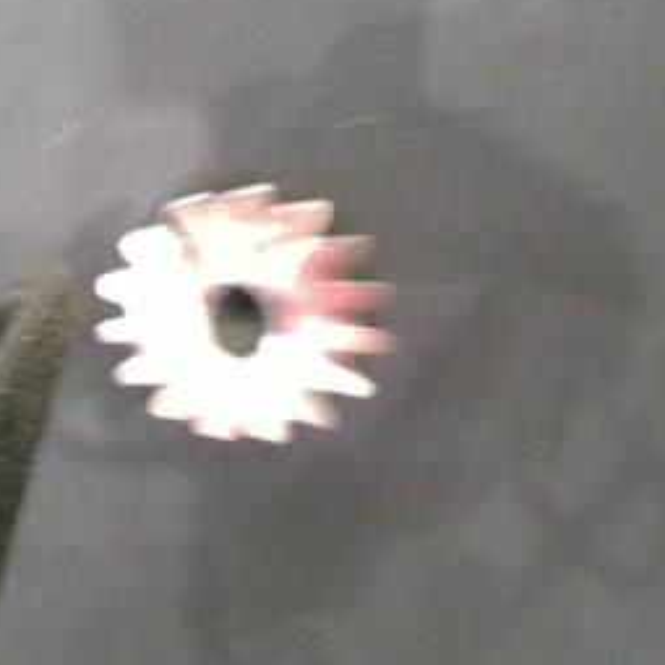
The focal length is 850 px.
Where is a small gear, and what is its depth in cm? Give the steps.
Location: (241, 301)
Edge pixels: (123, 314), (363, 314)
Size in the image = 363 - 123 = 240 px
True size ≈ 4.4 cm
Distance from the camera = focal length × true size / size in the image = 850 × 4.4 / 240 = 15.6 cm
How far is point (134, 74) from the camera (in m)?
0.164
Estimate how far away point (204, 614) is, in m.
0.212
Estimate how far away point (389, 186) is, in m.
0.172
